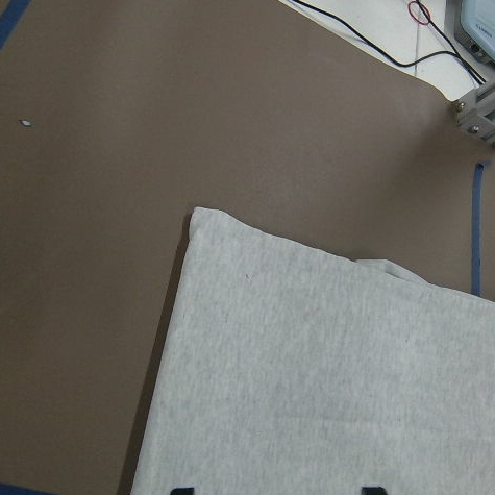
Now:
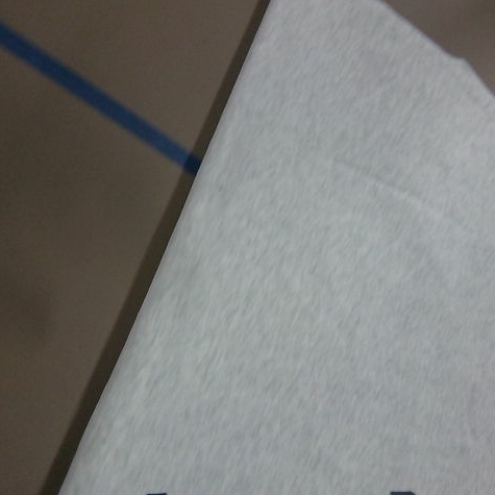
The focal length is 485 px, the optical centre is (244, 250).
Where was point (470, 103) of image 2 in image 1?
[403, 300]
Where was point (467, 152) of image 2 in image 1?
[413, 351]
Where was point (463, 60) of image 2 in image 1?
[385, 261]
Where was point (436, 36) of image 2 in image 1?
[353, 249]
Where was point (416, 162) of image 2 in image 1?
[361, 383]
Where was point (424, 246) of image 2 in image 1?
[392, 471]
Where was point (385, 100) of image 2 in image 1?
[314, 334]
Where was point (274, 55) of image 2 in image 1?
[193, 337]
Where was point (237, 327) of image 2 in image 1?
out of view
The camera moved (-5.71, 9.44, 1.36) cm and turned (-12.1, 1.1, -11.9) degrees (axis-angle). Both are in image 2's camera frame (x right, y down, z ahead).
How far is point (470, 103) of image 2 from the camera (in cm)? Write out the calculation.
In image 1: (403, 300)
Lens distortion: small
Without the rotation = (403, 300) rotated by (12.1, -1.1, 11.9) degrees = (389, 228)
Parallax in y = 228 − 103 = 125 px
Pixels from centre = 228 − 250 = -22 px
Depth = (focal length × move down − pixels from centre × move ahead) / parallax = (485 × 9.44 − (-22) × 1.36) / 125 = (4578.4 − (-29.92)) / 125 = 4608.32 / 125 = 36.9 cm
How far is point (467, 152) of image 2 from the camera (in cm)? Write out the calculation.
In image 1: (413, 351)
Lens distortion: small
Without the rotation = (413, 351) rotated by (12.1, -1.1, 11.9) degrees = (385, 278)
Parallax in y = 278 − 152 = 126 px
Pixels from centre = 278 − 250 = 28 px
Depth = (focal length × move down − pixels from centre × move ahead) / parallax = (485 × 9.44 − 28 × 1.36) / 126 = (4578.4 − 38.08) / 126 = 4540.32 / 126 = 36.0 cm
